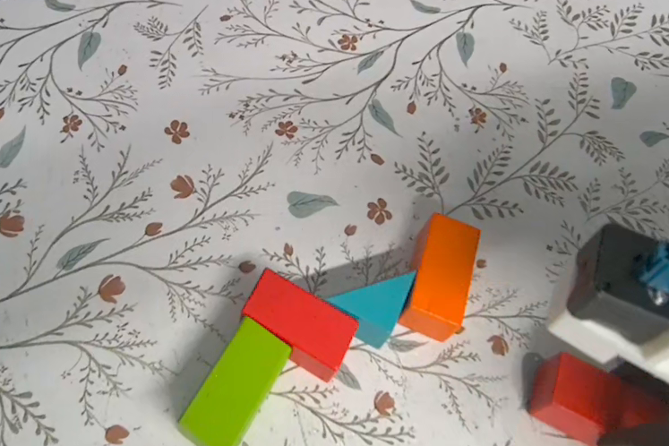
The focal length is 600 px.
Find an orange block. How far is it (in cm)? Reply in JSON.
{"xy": [447, 245], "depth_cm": 34.8}
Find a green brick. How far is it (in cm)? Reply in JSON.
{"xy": [219, 414], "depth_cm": 29.5}
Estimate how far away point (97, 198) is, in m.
0.379
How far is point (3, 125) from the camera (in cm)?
40.0
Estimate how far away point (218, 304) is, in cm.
35.2
